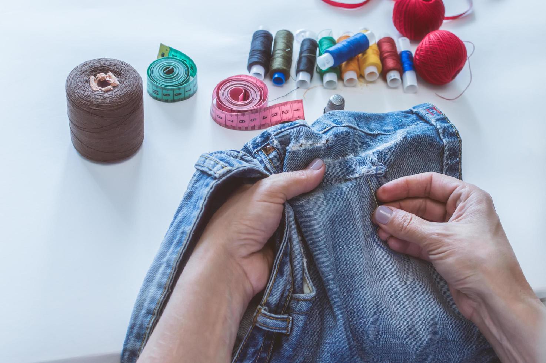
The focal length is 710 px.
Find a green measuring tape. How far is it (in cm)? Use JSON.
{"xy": [171, 76], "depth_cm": 68.5}
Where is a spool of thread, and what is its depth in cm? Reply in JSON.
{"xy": [105, 109], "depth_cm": 58.9}
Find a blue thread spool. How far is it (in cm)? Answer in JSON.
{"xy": [346, 49], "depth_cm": 71.4}
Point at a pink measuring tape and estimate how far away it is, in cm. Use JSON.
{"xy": [249, 105], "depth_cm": 68.9}
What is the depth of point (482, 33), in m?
0.789
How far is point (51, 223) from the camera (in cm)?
60.3
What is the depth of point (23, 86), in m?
0.675
